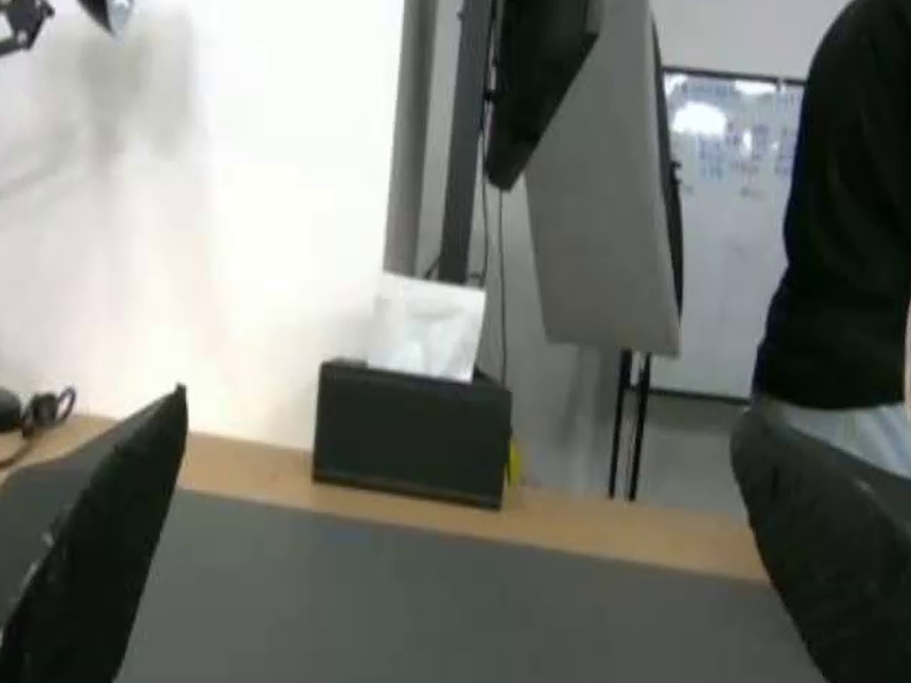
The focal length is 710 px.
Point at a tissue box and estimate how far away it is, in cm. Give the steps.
Pixel: (397, 433)
Edge pixels: (317, 423), (509, 446)
Size in the image = sqrt((509 - 317)**2 + (446 - 423)**2) = 193 px
Actual size ~ 19.5 cm
Depth = focal length * actual size / size in the image = 710 * 19.5 / 193 = 71.7 cm
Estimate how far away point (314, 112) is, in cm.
85.0
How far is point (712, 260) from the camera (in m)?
2.697
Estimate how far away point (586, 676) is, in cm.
39.9
